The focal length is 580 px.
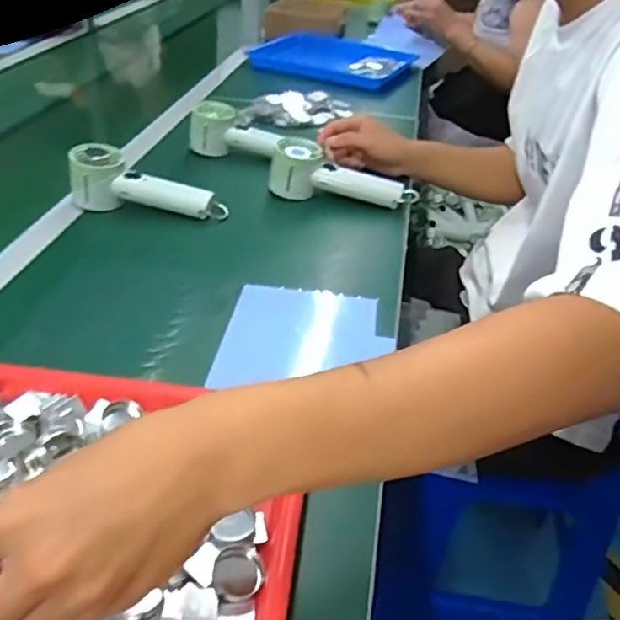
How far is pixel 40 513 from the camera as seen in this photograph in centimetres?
23.4

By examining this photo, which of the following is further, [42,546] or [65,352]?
[65,352]

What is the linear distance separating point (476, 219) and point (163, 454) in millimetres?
1470

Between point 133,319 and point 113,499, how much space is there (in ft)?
1.714

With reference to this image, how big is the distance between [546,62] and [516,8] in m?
0.951

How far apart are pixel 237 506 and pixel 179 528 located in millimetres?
28

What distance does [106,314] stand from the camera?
0.726 m

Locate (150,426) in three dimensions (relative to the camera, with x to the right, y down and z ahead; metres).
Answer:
(-0.072, 0.053, 0.260)

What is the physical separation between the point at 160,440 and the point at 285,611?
13.3 centimetres

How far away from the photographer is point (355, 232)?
0.794 meters

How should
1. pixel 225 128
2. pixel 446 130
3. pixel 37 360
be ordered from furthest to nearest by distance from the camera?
1. pixel 446 130
2. pixel 225 128
3. pixel 37 360

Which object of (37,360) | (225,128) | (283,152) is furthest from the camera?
(225,128)

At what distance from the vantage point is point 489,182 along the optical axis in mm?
849

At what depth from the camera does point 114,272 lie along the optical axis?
28.76 inches

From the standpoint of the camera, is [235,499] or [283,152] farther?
[283,152]

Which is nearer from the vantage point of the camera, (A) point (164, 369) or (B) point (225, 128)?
(A) point (164, 369)

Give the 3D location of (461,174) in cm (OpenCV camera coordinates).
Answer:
(22.4, -20.1, 85.7)

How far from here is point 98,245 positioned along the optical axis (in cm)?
71.7

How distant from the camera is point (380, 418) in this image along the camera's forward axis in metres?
0.287

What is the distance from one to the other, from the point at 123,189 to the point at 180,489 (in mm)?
527

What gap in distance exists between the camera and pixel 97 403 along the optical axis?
0.443 metres

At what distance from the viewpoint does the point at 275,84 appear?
4.190ft

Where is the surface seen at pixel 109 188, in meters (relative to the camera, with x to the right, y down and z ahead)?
(-0.245, -0.149, 0.706)
